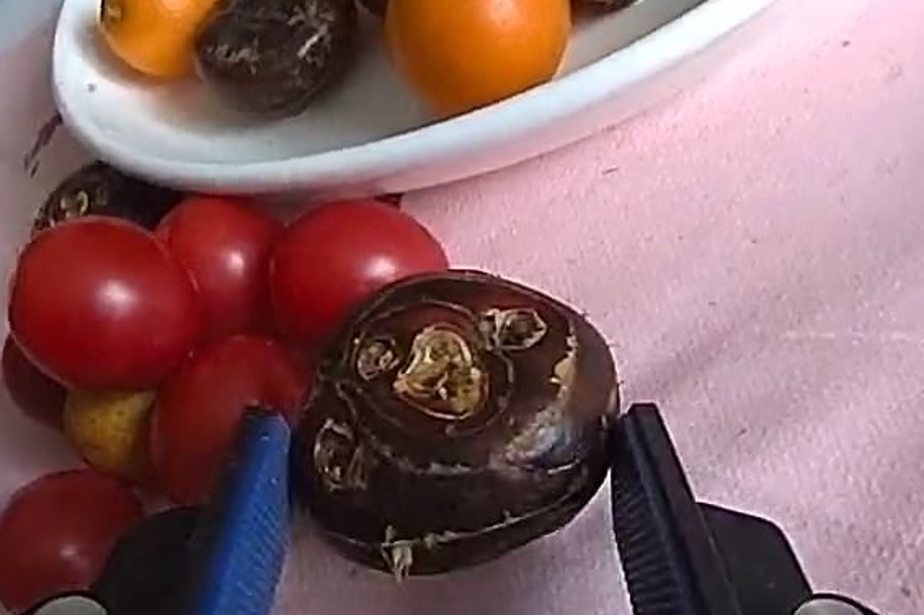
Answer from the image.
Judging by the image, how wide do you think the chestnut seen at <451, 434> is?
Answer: 3.8 cm
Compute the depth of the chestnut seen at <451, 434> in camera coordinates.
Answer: 11.6 cm
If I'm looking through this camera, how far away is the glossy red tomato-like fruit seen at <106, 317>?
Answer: 14.9 cm
